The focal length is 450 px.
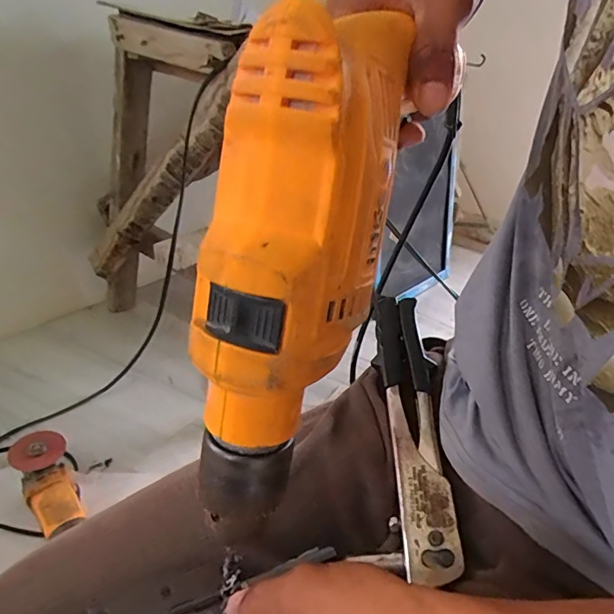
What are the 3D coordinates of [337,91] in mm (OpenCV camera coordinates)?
(11, -73, 151)

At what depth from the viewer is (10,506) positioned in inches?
31.95

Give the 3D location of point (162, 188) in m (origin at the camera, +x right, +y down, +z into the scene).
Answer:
(-0.317, -0.265, 1.021)

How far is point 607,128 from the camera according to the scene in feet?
0.576

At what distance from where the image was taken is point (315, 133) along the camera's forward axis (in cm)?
15.5

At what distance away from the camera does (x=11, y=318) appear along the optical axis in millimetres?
1235

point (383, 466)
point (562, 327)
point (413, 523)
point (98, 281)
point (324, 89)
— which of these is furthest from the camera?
point (98, 281)

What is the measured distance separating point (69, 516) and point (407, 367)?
661mm

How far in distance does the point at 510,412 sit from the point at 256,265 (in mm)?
216

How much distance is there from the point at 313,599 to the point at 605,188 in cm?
21.8

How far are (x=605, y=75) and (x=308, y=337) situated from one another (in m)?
0.163

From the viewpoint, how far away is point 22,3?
0.866 m

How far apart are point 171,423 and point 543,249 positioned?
1.026 m

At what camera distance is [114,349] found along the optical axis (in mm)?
1306

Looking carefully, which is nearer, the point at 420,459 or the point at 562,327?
the point at 562,327

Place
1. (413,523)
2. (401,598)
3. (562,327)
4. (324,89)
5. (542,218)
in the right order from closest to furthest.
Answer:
(324,89), (401,598), (562,327), (542,218), (413,523)

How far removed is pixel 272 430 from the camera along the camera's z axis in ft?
0.628

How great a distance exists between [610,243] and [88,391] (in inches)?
45.55

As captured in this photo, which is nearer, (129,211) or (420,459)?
(420,459)

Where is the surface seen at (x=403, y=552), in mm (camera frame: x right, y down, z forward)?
(66, 164, 307)

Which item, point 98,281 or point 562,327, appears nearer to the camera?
point 562,327

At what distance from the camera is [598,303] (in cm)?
19.2

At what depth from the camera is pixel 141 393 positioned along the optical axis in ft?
3.678
